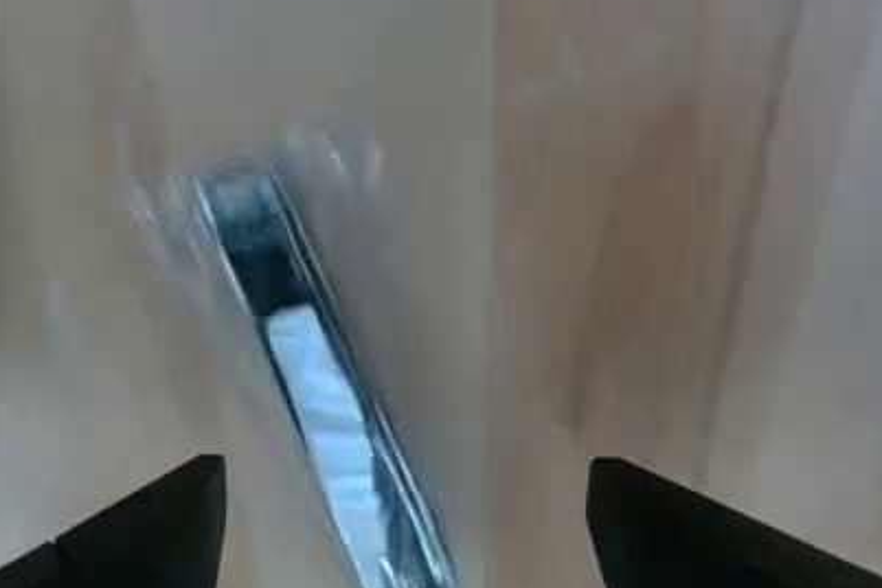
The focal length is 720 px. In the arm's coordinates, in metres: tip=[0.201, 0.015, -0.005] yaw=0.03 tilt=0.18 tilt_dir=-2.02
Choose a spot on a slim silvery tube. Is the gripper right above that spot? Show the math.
Slim silvery tube: at (323, 453)
Where the gripper would land: (412, 457)
Gap right in the picture ~ -0.014 m
Gap up in the picture ~ 0.000 m
Picture right, in the arm's axes = (cos(yaw), sin(yaw)) = (cos(0.03), sin(0.03)) = (1.000, 0.030)
Picture up, in the arm's axes = (-sin(yaw), cos(yaw)) = (-0.030, 1.000)
Move = gap right * picture right + gap up * picture up = -0.014 * (1.000, 0.030) + 0.000 * (-0.030, 1.000) = (-0.014, 0.000) m
New position = tip + move = (0.201, 0.015) + (-0.014, 0.000) = (0.187, 0.015) m
Distance to move = sqrt((-0.014)**2 + 0.000**2) = 0.014 m
Lined up (within 0.02 m)? 0.014 < 0.02, so yes
